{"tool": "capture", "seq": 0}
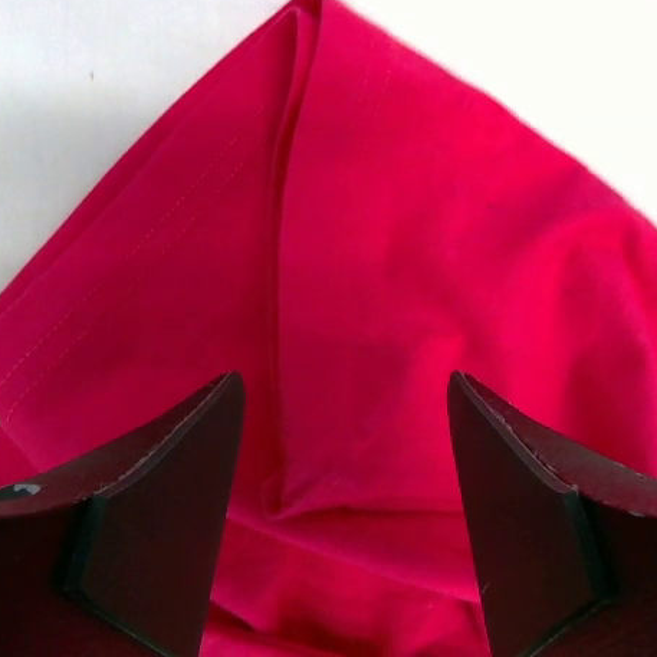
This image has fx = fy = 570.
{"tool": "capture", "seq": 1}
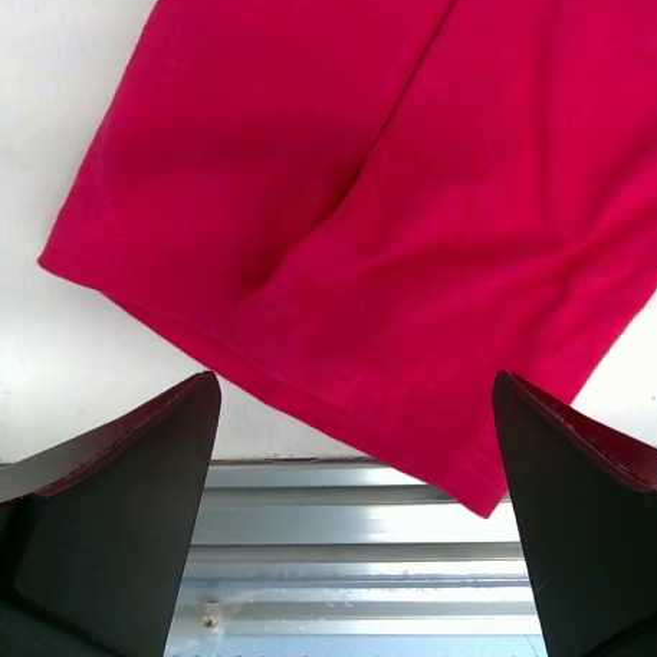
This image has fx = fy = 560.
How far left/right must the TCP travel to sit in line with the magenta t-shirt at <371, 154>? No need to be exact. Right 1 centimetre
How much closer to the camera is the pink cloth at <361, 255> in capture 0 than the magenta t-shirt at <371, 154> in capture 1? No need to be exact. 5 centimetres
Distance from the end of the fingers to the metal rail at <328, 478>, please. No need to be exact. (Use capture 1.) About 12 centimetres
